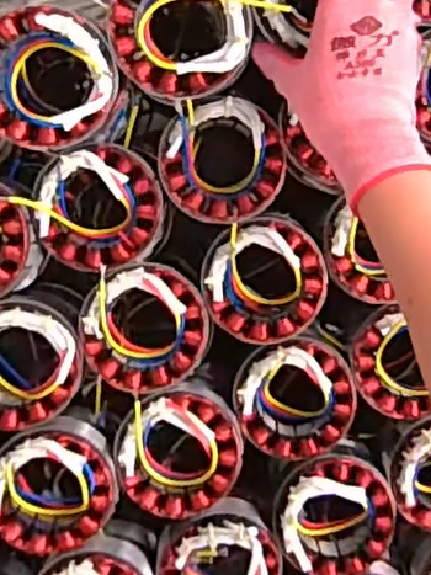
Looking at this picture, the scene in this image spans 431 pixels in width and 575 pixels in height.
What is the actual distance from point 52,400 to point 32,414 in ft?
0.049

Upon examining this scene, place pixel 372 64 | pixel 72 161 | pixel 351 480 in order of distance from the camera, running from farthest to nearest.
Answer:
pixel 351 480 → pixel 72 161 → pixel 372 64

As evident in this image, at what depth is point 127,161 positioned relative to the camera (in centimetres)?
51.0

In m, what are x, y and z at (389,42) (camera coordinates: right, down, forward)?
(0.102, -0.144, 0.423)

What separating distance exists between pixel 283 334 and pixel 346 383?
0.060 meters

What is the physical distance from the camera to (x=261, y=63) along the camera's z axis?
475 mm

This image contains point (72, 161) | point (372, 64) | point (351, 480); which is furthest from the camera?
point (351, 480)

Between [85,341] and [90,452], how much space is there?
0.076m

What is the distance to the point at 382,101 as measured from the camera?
419 millimetres

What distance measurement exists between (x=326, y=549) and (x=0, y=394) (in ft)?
0.853

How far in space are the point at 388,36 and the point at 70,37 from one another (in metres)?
0.188

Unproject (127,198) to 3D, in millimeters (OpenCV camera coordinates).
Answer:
(-59, -61, 513)

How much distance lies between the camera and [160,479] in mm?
558

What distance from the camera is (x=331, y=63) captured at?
0.422 m

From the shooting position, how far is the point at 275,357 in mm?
541

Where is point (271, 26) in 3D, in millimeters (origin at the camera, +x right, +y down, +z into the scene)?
(36, -166, 462)

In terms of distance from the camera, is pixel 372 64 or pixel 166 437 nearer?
pixel 372 64

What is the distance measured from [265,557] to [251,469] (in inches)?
3.07

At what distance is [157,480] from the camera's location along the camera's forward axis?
55.6cm

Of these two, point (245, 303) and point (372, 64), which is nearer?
point (372, 64)

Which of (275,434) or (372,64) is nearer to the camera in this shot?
(372,64)

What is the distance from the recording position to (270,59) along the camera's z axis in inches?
18.39

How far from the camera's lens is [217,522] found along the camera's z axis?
1.825 ft
